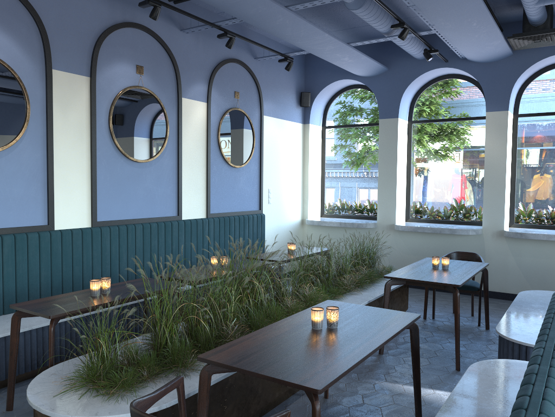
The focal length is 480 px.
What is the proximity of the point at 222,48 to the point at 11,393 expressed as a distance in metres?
4.89

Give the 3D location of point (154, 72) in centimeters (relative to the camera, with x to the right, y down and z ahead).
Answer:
(-143, -159, 562)

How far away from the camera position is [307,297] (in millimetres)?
4532

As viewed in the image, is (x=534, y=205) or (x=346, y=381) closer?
(x=346, y=381)

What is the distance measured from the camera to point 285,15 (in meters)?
5.18

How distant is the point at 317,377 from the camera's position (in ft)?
7.10

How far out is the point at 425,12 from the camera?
199 inches

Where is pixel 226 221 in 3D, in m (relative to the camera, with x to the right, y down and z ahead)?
(-0.71, 0.18, 6.71)

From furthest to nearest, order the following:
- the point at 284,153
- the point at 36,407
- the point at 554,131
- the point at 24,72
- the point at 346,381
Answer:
the point at 284,153 → the point at 554,131 → the point at 24,72 → the point at 346,381 → the point at 36,407

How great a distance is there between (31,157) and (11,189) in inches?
13.6

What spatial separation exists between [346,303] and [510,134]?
487 cm

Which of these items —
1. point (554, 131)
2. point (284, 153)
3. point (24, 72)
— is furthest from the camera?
point (284, 153)

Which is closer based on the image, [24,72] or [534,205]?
[24,72]

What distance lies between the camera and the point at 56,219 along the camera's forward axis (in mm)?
4652

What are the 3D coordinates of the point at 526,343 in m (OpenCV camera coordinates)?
(1.86, 1.01, 3.61)

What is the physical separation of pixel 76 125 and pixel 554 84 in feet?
21.0

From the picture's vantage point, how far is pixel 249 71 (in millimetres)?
7118

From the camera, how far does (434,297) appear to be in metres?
5.84

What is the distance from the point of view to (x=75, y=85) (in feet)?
15.6

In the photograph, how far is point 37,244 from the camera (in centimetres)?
442

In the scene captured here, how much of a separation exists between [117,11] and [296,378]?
14.9 ft

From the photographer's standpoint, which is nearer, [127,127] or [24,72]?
[24,72]

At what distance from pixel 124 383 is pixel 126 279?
277 centimetres
